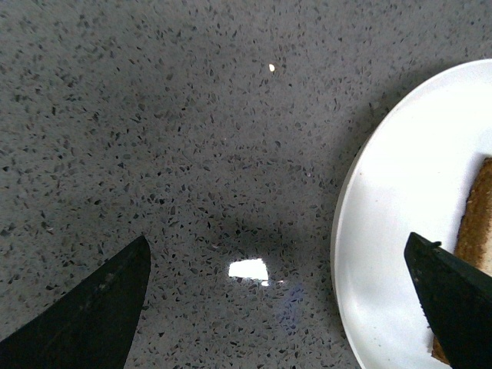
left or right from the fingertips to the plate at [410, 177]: Right
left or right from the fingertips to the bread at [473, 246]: Right
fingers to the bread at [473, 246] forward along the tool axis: 0.039 meters
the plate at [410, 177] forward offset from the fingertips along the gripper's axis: 0.057 meters
